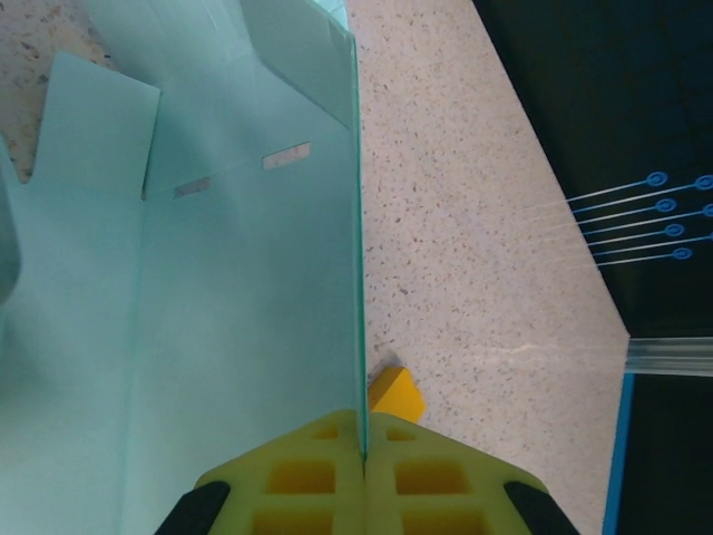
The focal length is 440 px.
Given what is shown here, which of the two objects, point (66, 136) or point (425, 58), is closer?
point (66, 136)

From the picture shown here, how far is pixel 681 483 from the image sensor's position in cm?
50.8

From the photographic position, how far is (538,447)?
387mm

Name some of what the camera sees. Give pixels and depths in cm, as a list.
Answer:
- tiny orange block [396,392]: 24.7 cm

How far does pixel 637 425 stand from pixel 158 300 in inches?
25.48

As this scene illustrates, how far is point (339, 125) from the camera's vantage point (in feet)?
0.465

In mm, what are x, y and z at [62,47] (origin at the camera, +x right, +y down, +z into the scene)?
(-112, -86, 164)

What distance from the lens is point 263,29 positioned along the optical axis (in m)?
0.153

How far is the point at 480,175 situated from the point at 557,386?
22.4 centimetres

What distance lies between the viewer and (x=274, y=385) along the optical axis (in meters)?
0.135

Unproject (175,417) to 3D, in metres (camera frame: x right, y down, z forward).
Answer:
(-0.065, 0.052, 0.154)

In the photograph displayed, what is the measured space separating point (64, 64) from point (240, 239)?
9.3 centimetres

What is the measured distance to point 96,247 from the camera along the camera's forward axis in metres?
0.167

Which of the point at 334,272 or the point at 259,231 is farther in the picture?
the point at 259,231

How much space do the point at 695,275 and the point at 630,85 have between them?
0.260m

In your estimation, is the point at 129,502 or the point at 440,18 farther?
the point at 440,18

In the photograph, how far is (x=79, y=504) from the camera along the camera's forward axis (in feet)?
0.494

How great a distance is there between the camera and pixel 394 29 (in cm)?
31.3
